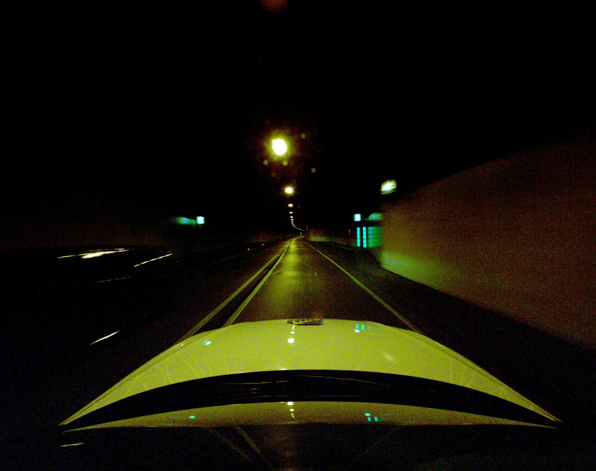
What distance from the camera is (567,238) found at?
275cm

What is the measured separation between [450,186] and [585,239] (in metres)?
2.49

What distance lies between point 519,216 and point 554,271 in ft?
2.83

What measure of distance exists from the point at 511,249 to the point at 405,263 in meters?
3.70

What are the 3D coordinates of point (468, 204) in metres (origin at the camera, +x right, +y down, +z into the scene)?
(3.23, -0.57, 4.34)

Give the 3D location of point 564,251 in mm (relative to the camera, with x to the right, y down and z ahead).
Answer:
(3259, 210, 2774)

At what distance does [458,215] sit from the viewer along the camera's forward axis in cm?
461

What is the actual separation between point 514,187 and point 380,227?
6.34 meters

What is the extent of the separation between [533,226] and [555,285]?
0.80m

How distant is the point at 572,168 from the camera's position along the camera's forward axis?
2664 mm

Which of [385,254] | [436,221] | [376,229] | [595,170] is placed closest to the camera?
[595,170]

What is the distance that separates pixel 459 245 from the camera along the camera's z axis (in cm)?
460

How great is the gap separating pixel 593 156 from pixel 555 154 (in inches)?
15.6

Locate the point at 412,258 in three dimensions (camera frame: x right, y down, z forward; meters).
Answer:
(3.27, 0.71, 6.61)

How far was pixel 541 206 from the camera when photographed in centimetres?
302

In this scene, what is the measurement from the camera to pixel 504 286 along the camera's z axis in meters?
3.61

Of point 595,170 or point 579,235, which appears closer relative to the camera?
point 595,170

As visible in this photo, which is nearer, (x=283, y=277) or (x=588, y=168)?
(x=588, y=168)

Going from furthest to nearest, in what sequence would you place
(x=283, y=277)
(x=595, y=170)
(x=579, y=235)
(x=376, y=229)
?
1. (x=376, y=229)
2. (x=283, y=277)
3. (x=579, y=235)
4. (x=595, y=170)

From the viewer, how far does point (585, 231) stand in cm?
257

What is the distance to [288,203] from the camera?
972 inches

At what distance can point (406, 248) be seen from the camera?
6.91 m

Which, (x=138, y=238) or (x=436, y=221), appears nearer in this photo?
(x=436, y=221)
